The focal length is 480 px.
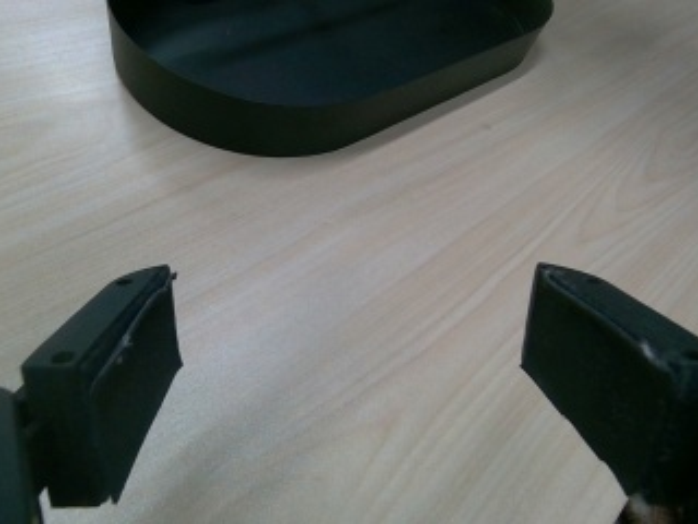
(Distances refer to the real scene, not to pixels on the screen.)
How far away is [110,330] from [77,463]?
19 mm

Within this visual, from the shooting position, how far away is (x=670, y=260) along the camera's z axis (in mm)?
249

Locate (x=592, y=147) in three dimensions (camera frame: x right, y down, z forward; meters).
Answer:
(0.141, -0.067, 0.289)

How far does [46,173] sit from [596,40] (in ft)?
1.270

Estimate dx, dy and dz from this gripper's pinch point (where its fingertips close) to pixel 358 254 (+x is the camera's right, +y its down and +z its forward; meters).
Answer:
(0.005, -0.011, 0.084)

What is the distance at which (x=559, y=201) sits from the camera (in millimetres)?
252

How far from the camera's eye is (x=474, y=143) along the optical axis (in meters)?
0.262

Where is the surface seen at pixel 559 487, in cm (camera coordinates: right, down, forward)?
(7.1, 7.6, 16.6)

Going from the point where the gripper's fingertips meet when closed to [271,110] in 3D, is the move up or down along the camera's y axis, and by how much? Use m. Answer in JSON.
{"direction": "up", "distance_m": 0.070}

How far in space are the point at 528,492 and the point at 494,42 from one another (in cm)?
28.0

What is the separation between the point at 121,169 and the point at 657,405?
19.0 cm

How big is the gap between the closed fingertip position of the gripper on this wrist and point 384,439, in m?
0.069

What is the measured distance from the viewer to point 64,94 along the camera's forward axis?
201 millimetres

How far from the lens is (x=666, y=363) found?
0.068m

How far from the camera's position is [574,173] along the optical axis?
27.0 centimetres

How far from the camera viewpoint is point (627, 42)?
38.7 centimetres

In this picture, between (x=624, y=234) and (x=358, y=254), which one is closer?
(x=358, y=254)

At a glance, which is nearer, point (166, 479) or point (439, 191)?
point (166, 479)

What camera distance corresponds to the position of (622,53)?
1.223 feet

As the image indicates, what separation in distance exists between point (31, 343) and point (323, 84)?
0.187m

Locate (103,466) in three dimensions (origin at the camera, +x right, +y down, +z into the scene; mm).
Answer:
(-36, 30, 65)

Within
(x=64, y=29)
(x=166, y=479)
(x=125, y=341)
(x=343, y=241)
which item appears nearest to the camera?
(x=125, y=341)

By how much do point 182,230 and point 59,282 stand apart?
0.155 feet

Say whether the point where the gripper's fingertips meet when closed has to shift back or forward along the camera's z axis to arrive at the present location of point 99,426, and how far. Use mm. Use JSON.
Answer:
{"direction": "back", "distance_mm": 50}

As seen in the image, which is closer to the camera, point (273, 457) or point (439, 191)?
point (273, 457)

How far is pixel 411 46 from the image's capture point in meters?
0.297

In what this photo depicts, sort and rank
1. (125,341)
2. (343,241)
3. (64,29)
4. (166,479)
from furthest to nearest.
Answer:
(64,29)
(343,241)
(166,479)
(125,341)
